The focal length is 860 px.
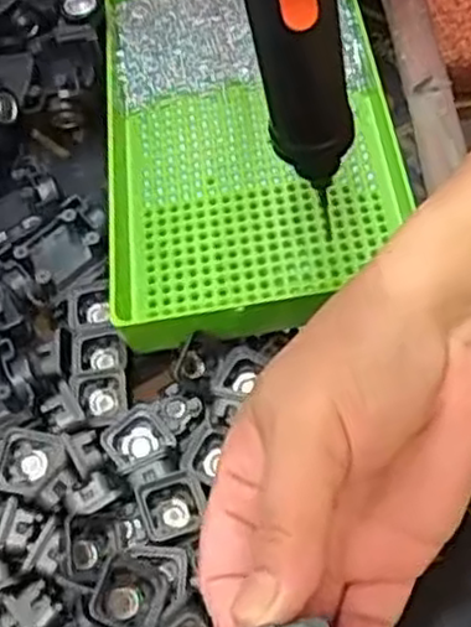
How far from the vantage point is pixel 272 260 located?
0.430 m

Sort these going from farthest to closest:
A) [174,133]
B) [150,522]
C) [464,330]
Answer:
1. [174,133]
2. [150,522]
3. [464,330]

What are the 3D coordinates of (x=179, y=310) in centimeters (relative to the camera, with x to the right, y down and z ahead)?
(-2.7, -0.2, 42.5)

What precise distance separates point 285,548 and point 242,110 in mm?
290

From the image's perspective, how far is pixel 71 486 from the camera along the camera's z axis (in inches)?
14.94

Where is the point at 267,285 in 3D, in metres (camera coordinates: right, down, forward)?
(0.016, -0.014, 0.424)

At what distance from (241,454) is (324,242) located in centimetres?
16.6

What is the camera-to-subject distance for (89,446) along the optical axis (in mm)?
389

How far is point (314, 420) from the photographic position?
26.1 centimetres

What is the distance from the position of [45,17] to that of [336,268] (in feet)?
0.855

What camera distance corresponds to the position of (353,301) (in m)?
0.282

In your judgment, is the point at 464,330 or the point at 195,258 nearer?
the point at 464,330

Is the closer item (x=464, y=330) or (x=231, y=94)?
(x=464, y=330)

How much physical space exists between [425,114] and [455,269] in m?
0.205

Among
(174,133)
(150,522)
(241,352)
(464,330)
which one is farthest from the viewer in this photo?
(174,133)

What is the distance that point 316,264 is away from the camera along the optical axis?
0.424 metres

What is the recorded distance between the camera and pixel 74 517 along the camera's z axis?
36.3cm

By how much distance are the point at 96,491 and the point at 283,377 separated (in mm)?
133

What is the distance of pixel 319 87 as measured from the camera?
0.323 m

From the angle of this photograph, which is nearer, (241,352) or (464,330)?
(464,330)

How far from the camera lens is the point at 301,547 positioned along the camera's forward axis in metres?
0.258

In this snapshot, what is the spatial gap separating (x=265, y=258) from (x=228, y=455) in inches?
6.16

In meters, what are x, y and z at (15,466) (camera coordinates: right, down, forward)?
(-0.096, 0.066, 0.390)
